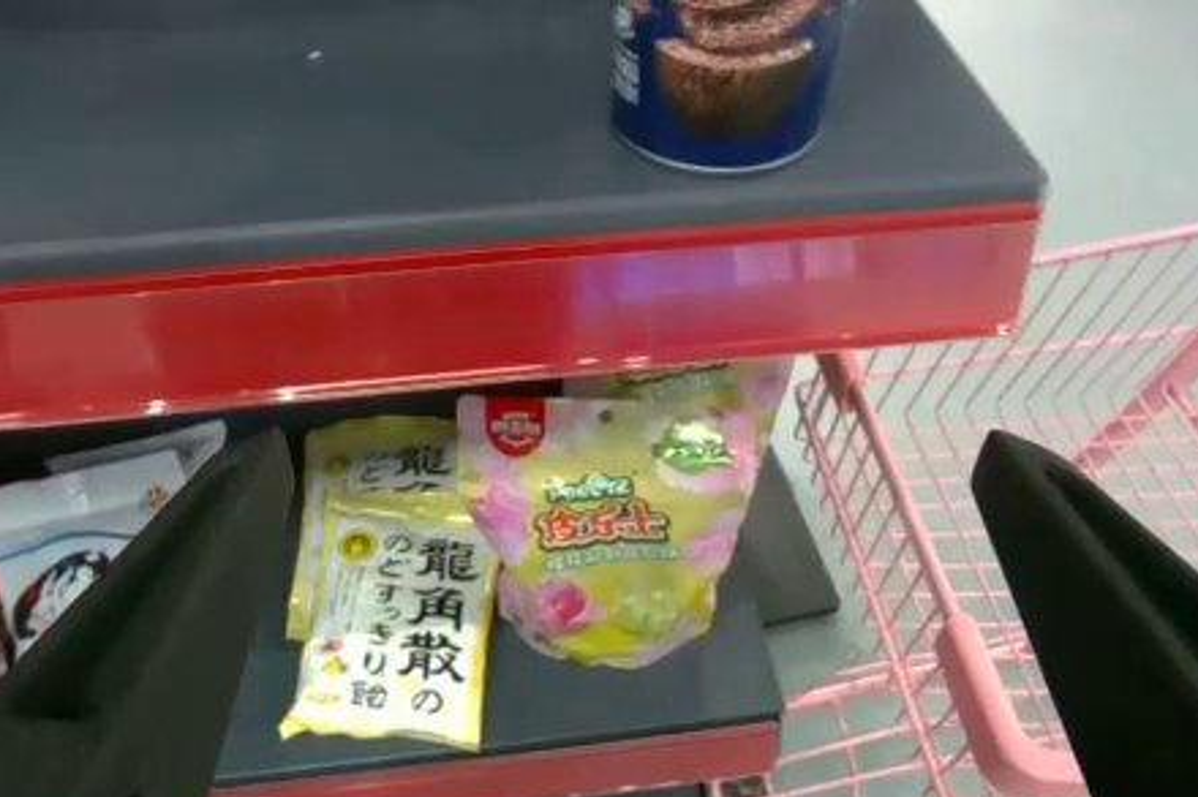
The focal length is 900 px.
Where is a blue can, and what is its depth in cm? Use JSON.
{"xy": [728, 66], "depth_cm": 23.3}
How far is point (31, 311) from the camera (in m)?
0.24
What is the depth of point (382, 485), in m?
0.68
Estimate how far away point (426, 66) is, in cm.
30.0
